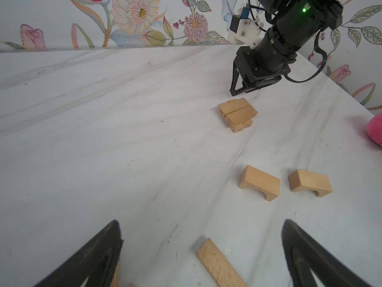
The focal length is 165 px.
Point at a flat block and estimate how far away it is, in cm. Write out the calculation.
Position in the image: (219, 263)
Opposite edges: (209, 273), (226, 259)
Span in pixels = sqrt((226 - 209)^2 + (273 - 259)^2) = 22 px
Actual span ≈ 2.7 cm
Depth = focal length * actual span / span in pixels = 165 * 2.7 / 22 = 20.3 cm
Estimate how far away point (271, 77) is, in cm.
30.6
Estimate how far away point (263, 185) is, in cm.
26.7
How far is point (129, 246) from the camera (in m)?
0.217
